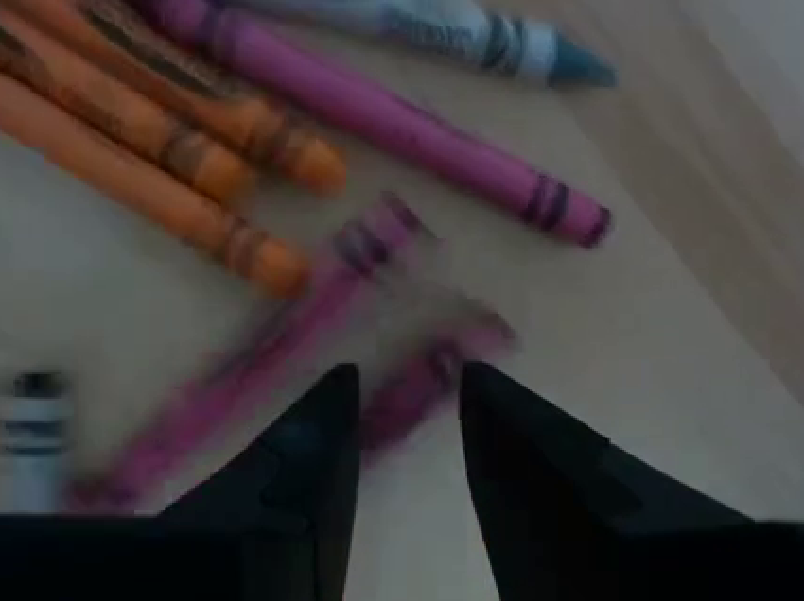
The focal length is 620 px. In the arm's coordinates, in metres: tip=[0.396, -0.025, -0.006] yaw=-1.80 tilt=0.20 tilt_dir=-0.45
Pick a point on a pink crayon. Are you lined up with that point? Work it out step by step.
Pink crayon: at (415, 390)
Going straight down, the gripper lands at: (411, 384)
Gap right in the image ≈ 0.000 m
Gap up in the image ≈ -0.001 m
Image right, in the arm's axes = (cos(yaw), sin(yaw)) = (cos(-1.80), sin(-1.80)) = (-0.227, -0.974)
Image up, in the arm's axes = (-sin(yaw), cos(yaw)) = (0.974, -0.227)
Move = gap right × image right + gap up × image up = 0.000 × (-0.227, -0.974) + (-0.001) × (0.974, -0.227) = (-0.001, 0.000) m
Goal = tip + move = (0.396, -0.025) + (-0.001, 0.000) = (0.395, -0.025) m
Length of the move = √((-0.001)² + 0.000²) = 0.001 m
Lined up (within 0.02 m)? 0.001 < 0.02, so yes
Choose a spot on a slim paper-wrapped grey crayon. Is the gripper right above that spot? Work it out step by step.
Slim paper-wrapped grey crayon: at (33, 416)
Going straight down, the gripper lands at: (411, 384)
Gap right in the image ≈ -0.065 m
Gap up in the image ≈ -0.004 m
Image right, in the arm's axes = (cos(yaw), sin(yaw)) = (cos(-1.80), sin(-1.80)) = (-0.227, -0.974)
Image up, in the arm's axes = (-sin(yaw), cos(yaw)) = (0.974, -0.227)
Move = gap right × image right + gap up × image up = -0.065 × (-0.227, -0.974) + (-0.004) × (0.974, -0.227) = (0.011, 0.064) m
Goal = tip + move = (0.396, -0.025) + (0.011, 0.064) = (0.407, 0.039) m
Length of the move = √(0.011² + 0.064²) = 0.065 m
Lined up (within 0.02 m)? 0.065 ≥ 0.02, so no
